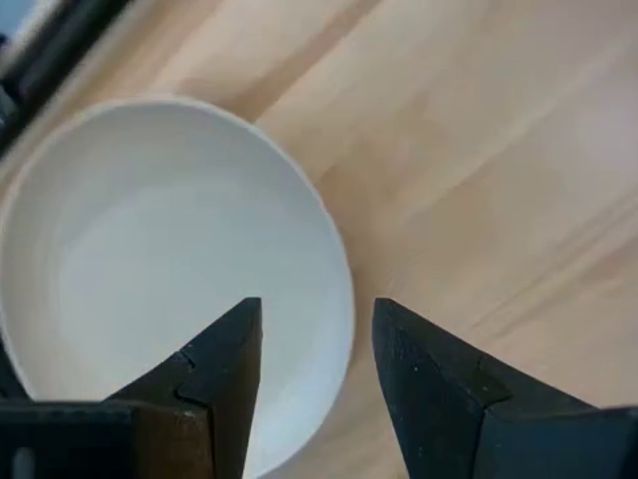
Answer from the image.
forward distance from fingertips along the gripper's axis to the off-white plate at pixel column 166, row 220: 0.136 m
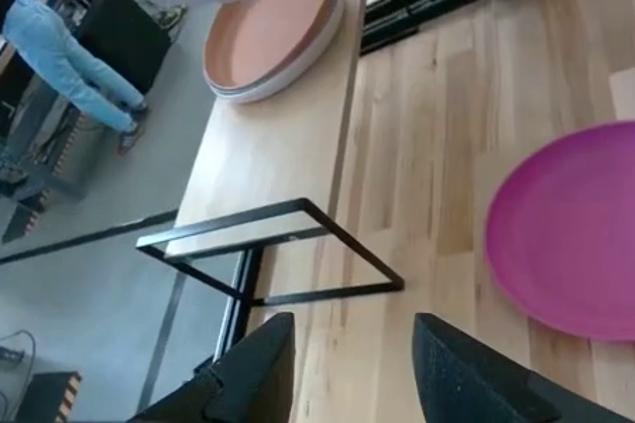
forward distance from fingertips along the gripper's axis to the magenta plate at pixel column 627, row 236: 0.255 m
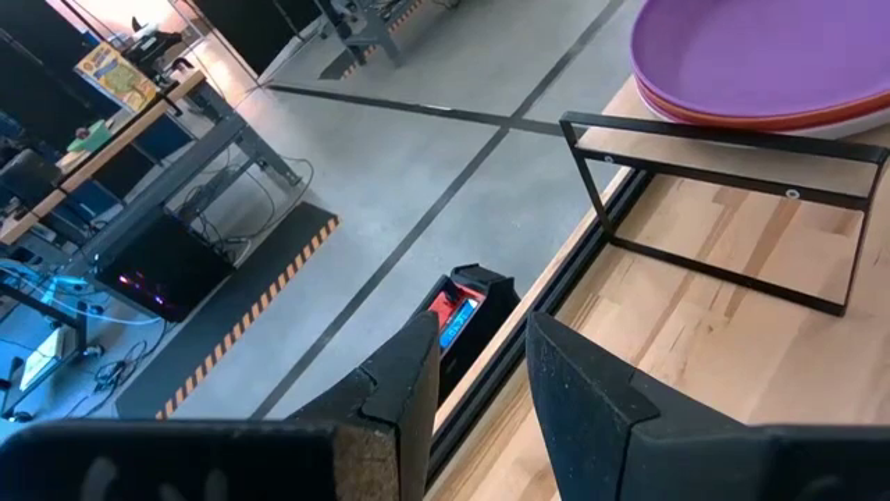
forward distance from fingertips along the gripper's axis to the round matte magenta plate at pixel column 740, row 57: 0.248 m
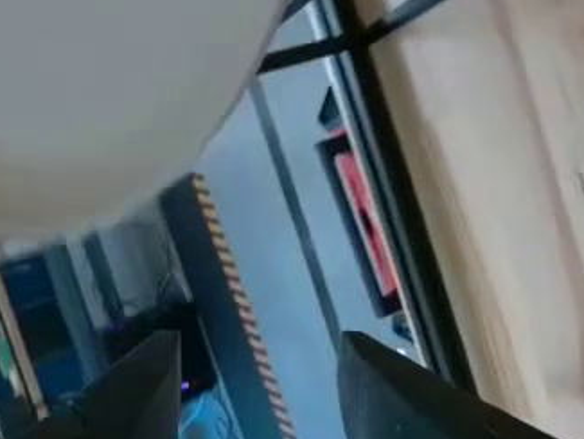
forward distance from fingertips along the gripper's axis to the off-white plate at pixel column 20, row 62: 0.094 m
